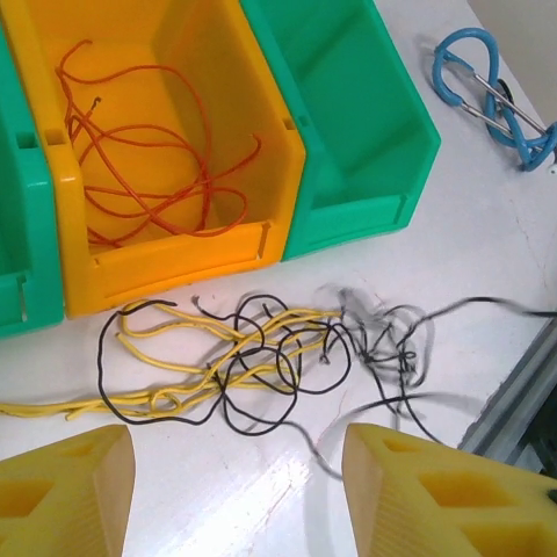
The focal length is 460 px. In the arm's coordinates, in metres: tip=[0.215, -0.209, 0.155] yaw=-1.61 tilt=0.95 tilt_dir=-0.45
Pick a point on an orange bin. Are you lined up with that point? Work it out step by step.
Orange bin: pixel (200, 37)
Going straight down, the gripper lands at: (89, 459)
Error right in the picture ≈ 0.025 m
Error up in the picture ≈ 0.219 m
Picture right, in the arm's axes = (cos(yaw), sin(yaw)) = (cos(-1.61), sin(-1.61)) = (-0.039, -0.999)
Picture up, in the arm's axes = (-sin(yaw), cos(yaw)) = (0.999, -0.039)
Move = error right * picture right + error up * picture up = 0.025 * (-0.039, -0.999) + 0.219 * (0.999, -0.039) = (0.218, -0.034) m
Goal = tip + move = (0.215, -0.209) + (0.218, -0.034) = (0.433, -0.243) m
Length of the move = sqrt(0.218^2 + (-0.034)^2) = 0.221 m
Lined up (within 0.02 m)? 0.221 >= 0.02, so no
